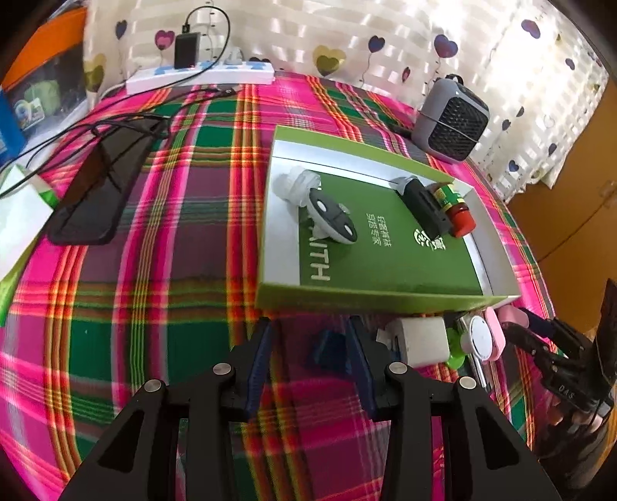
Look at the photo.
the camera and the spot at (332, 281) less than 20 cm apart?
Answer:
Yes
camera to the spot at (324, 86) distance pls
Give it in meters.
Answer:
Along the camera's viewing axis, the spot at (324, 86) is 0.37 m out.
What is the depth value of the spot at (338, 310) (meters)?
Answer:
From where the picture was taken, the spot at (338, 310) is about 0.14 m away.
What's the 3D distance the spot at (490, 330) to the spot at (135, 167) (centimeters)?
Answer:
The 3D distance between the spot at (490, 330) and the spot at (135, 167) comes to 33 cm.
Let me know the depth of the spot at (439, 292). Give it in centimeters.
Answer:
From the lens, the spot at (439, 292) is about 18 cm away.
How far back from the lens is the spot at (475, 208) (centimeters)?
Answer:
The distance from the camera to the spot at (475, 208) is 23 cm.
